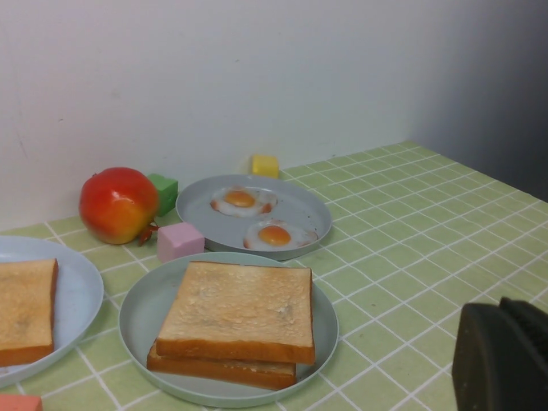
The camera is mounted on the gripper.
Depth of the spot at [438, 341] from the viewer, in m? About 0.48 metres
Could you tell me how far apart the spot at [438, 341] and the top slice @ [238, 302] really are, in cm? About 20 centimetres
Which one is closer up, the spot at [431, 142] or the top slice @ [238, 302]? The top slice @ [238, 302]
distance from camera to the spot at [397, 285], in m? About 0.55 metres
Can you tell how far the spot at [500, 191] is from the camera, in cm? About 83 centimetres
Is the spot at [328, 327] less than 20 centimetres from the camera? No
